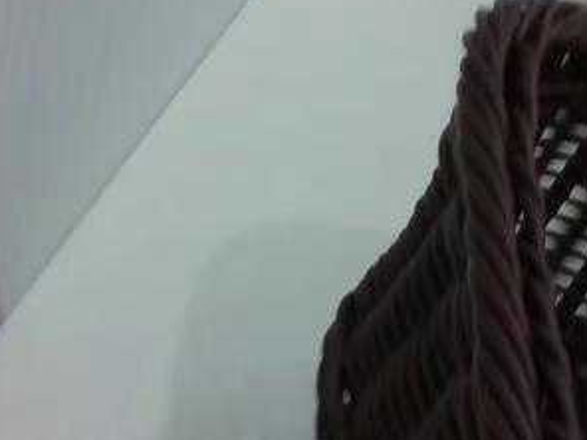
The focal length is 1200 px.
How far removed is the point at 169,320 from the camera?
1.251 ft

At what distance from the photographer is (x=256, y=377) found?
371 mm

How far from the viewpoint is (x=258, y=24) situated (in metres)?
0.472

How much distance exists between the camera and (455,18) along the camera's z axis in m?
0.483

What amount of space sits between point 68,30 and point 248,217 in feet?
0.333

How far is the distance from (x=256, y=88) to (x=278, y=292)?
94 millimetres

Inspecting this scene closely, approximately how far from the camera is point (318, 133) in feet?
1.443

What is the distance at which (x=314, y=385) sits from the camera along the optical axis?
37.2 cm

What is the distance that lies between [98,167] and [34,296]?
0.049 meters

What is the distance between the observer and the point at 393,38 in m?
0.474

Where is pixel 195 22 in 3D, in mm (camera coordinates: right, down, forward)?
(-35, -71, 433)

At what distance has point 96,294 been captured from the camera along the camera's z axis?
385 mm

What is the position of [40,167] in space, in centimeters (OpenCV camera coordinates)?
(-7.6, -1.6, 35.9)

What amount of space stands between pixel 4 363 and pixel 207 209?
89mm

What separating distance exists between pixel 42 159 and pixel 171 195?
2.68 inches

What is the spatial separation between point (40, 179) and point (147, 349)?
62mm

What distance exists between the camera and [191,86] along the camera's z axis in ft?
1.474

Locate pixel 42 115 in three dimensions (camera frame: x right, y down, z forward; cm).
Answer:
(-7.2, -3.0, 34.5)
